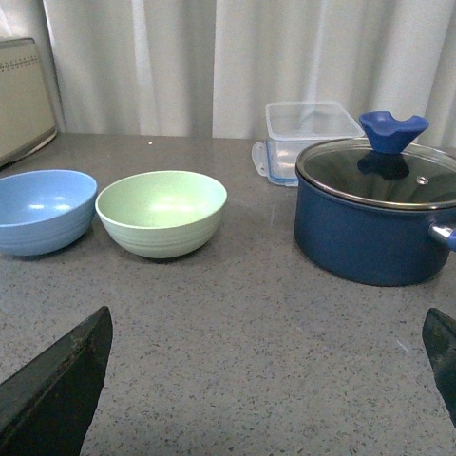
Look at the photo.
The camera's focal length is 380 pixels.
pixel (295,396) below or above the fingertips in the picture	below
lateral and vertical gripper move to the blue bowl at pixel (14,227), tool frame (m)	left 0.200 / down 0.094
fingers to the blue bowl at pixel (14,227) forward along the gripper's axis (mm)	215
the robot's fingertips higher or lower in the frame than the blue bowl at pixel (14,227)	lower
